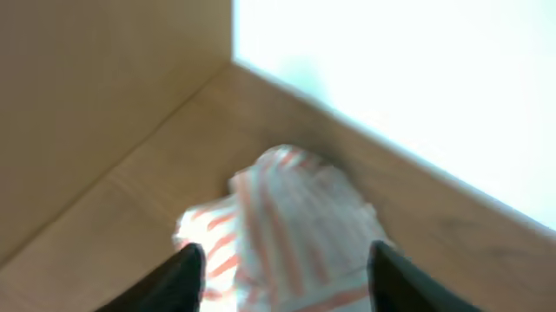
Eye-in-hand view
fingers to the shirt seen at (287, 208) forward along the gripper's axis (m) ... 0.252
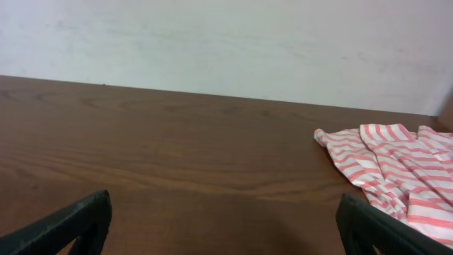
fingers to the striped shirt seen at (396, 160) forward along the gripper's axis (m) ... 0.268
